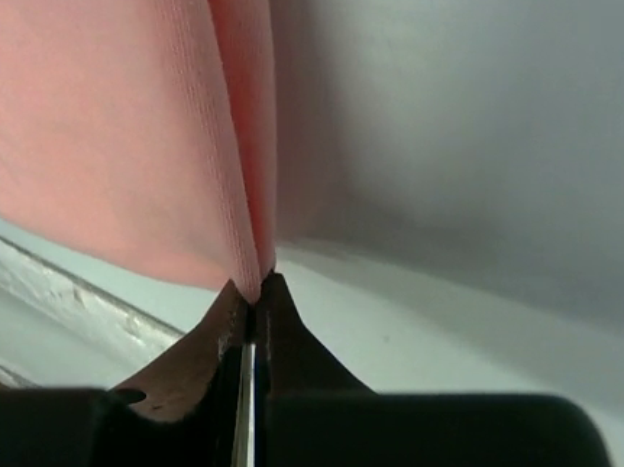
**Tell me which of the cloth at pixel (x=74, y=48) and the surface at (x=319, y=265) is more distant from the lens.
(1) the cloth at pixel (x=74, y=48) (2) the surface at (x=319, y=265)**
(2) the surface at (x=319, y=265)

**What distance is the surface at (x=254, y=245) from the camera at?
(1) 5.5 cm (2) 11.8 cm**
(2) 11.8 cm

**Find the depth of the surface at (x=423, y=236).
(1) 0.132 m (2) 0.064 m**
(1) 0.132 m

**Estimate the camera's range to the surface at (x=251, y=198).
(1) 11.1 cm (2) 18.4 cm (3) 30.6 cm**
(1) 11.1 cm

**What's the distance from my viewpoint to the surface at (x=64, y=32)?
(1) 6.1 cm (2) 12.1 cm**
(2) 12.1 cm

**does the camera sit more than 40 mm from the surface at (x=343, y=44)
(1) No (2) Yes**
(2) Yes

